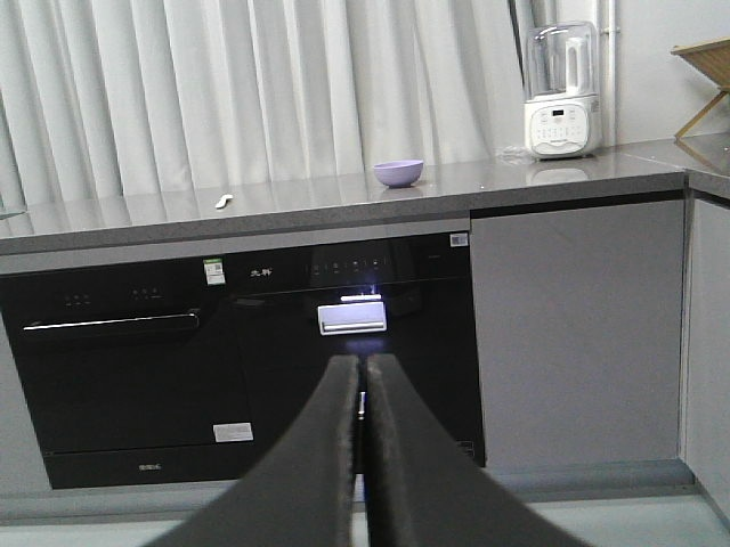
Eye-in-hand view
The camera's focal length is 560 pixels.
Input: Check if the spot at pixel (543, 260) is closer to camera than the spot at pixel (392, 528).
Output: no
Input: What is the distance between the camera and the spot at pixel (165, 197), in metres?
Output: 1.81 metres
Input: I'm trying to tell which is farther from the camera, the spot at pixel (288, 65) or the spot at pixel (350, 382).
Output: the spot at pixel (288, 65)
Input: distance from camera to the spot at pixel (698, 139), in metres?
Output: 1.66 metres
